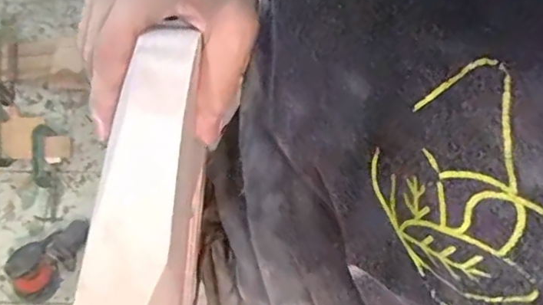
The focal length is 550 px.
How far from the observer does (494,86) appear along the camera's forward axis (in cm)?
18.6

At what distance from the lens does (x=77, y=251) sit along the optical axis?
1.342 m

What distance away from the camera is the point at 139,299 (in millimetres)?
235

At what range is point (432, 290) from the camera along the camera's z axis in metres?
0.242

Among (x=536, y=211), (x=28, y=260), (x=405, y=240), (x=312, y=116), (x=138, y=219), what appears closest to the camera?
(x=536, y=211)

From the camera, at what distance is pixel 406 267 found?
9.80 inches

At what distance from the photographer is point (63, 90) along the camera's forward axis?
1641 mm

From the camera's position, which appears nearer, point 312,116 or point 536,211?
point 536,211

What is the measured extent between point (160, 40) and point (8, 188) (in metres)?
1.361

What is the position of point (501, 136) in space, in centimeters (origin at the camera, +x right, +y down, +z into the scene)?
(7.1, -0.5, 18.8)

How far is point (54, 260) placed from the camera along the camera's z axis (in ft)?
4.226

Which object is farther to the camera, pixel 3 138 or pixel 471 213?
pixel 3 138

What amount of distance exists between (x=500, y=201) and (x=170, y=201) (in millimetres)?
121

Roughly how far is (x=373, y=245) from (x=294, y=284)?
0.363 ft

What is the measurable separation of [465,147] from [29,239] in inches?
54.83

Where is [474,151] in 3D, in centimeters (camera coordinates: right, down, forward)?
(6.7, 0.0, 19.9)

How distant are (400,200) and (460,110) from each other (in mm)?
57

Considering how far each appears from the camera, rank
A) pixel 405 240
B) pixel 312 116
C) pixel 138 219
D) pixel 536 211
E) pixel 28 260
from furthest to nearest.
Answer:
pixel 28 260, pixel 312 116, pixel 405 240, pixel 138 219, pixel 536 211

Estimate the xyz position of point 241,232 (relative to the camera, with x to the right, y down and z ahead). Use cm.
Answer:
(-2.3, 5.9, 40.1)

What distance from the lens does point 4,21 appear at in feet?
5.846

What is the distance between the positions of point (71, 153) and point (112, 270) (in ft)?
4.459

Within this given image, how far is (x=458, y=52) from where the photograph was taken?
0.194m

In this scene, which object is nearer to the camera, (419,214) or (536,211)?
(536,211)
